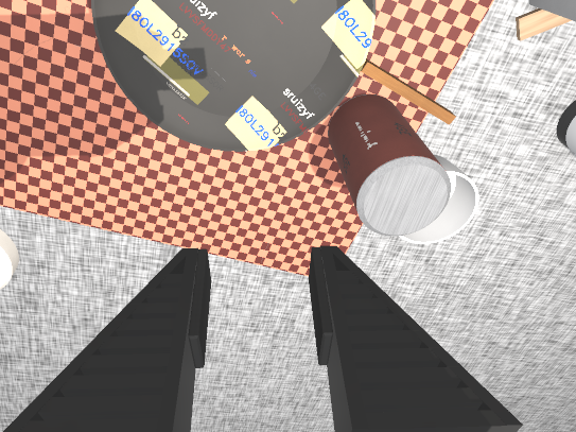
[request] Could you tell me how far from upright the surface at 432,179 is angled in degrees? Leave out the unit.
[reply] 90
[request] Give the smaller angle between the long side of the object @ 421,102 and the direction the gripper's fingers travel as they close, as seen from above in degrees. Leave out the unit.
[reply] 30
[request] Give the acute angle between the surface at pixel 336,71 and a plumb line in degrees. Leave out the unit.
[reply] 63
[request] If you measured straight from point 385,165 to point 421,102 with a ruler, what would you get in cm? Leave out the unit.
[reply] 12.1
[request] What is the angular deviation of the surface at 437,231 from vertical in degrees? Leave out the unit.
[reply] 5
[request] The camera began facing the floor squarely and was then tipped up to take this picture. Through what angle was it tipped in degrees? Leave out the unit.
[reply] 36
